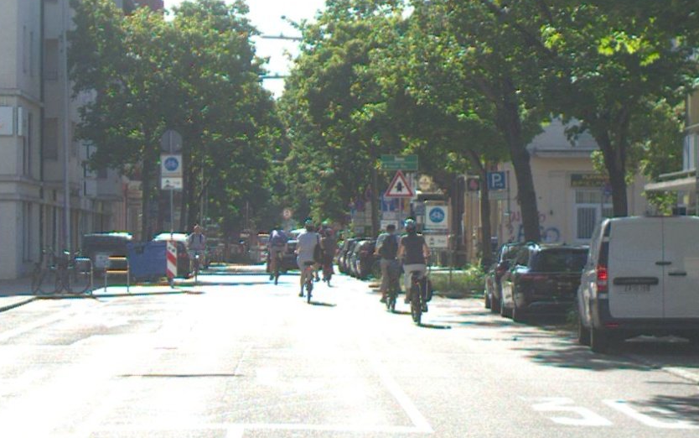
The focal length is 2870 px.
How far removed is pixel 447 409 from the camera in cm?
2569

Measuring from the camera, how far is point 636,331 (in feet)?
131

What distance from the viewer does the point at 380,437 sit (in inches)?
879

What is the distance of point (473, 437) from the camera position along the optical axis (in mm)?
22587

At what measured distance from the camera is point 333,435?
22.5 m

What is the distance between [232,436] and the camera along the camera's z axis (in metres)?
22.0

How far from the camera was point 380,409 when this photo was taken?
2603cm
